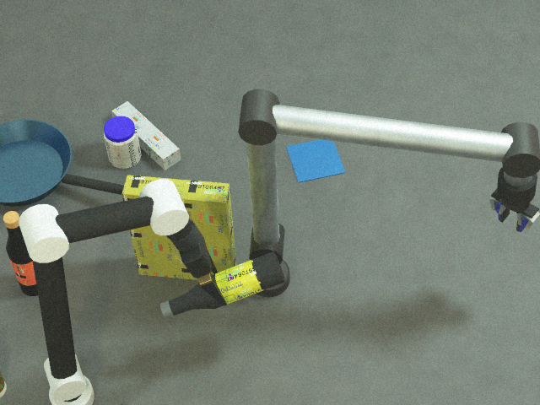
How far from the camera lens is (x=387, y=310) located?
2.217 m

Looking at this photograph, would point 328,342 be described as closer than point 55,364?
No

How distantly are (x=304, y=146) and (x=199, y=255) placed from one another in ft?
2.292

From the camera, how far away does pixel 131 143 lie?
2404 mm

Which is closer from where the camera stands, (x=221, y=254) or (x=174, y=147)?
(x=221, y=254)

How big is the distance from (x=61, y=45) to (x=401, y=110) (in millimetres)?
855

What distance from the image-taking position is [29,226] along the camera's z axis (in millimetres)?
1691

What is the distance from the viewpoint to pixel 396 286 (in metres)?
2.252

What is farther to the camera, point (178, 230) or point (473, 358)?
point (473, 358)

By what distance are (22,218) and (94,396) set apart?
21.20 inches

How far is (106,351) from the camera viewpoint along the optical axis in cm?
217.8

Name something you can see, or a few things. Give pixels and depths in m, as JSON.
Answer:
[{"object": "jar", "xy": [121, 142], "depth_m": 2.394}, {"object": "bottle", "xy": [19, 255], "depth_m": 2.150}]

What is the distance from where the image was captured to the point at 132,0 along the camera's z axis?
280.6cm

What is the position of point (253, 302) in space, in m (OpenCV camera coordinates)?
(-0.034, 0.204, 2.238)

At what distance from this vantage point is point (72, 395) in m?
2.037

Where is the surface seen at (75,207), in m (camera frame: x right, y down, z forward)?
(-0.425, 0.010, 2.402)

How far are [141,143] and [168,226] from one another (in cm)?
74.5

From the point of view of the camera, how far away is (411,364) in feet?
7.025
